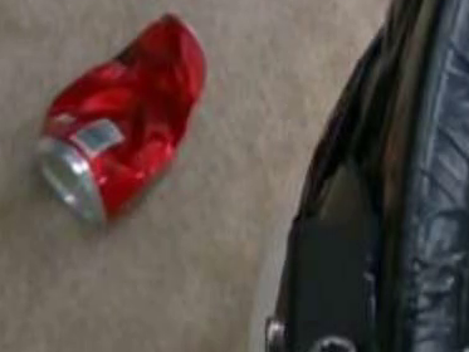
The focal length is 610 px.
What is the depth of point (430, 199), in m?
0.090
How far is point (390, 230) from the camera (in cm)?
9.3
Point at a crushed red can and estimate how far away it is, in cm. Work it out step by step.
Location: (123, 117)
Opposite edges: (85, 74), (172, 159)
Span in the image = sqrt((172 - 85)^2 + (159 - 74)^2) = 122 px
True span: about 7.8 cm
Depth = focal length * true span / span in the image = 610 * 7.8 / 122 = 39.0 cm
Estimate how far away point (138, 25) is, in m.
0.492
